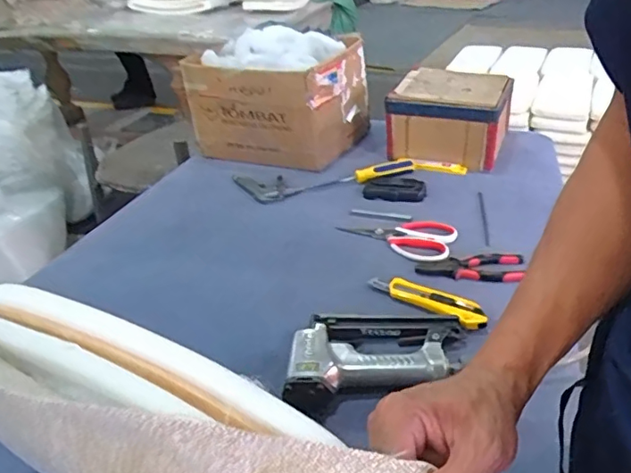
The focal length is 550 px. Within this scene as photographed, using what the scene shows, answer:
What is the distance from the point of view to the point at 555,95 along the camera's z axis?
2.101 m

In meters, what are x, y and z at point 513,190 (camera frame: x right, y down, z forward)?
(0.360, -0.083, 0.966)

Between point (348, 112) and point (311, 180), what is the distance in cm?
17.7

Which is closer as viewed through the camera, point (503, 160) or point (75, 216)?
point (503, 160)

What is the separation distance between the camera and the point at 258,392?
1.088 feet

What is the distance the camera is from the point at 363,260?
2.619 feet

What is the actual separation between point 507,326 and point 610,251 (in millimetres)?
86

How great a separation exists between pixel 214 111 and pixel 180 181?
0.152 metres

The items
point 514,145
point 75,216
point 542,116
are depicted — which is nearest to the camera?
point 514,145

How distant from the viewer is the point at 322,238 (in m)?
0.857

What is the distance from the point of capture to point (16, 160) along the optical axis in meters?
2.065

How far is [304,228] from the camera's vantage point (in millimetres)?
887

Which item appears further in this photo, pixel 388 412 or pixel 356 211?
pixel 356 211

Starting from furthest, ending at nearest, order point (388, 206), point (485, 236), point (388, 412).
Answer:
point (388, 206) → point (485, 236) → point (388, 412)

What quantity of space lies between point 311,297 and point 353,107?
1.623 ft

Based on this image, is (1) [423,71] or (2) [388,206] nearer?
(2) [388,206]

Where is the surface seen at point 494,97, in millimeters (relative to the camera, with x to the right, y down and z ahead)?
(341, -263, 1010)

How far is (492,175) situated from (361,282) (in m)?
0.398

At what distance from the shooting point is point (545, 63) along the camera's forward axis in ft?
7.822

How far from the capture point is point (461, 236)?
0.815m

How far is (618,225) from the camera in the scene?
349mm

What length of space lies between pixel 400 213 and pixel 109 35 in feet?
6.875

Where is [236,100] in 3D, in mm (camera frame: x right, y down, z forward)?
(-145, -252, 1032)
